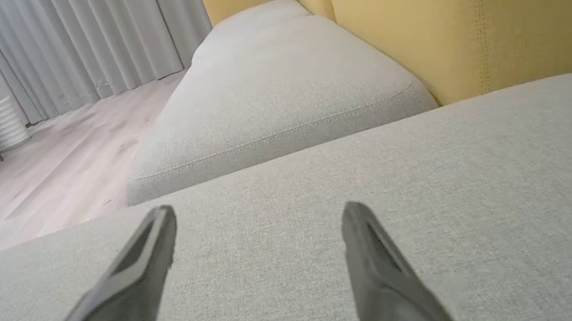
Prompt: Is the spot at <116, 274> or the spot at <127, 8> the nearer one?
Response: spot at <116, 274>

Prompt: Is the gap between the camera and the spot at <559, 111> smaller than 30 inches?
Response: yep

Prompt: Farther one, the spot at <10, 315> or the spot at <143, 126>?
Response: spot at <143, 126>

